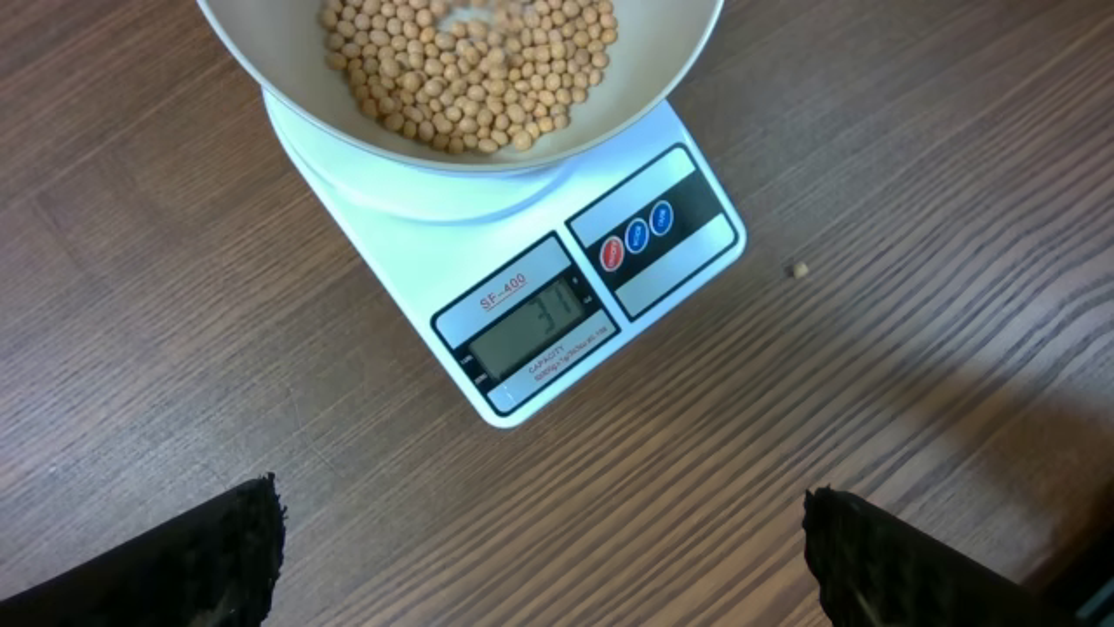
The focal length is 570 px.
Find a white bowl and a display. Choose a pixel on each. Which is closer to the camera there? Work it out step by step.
White bowl: at (268, 28), depth ≈ 18.6 cm
Display: at (550, 312), depth ≈ 25.1 cm
Compare the depths: 18.6 < 25.1
Answer: white bowl
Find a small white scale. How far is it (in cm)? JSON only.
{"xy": [585, 241], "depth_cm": 25.2}
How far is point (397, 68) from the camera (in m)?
0.213
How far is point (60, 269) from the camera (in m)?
0.240
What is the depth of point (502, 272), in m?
0.245
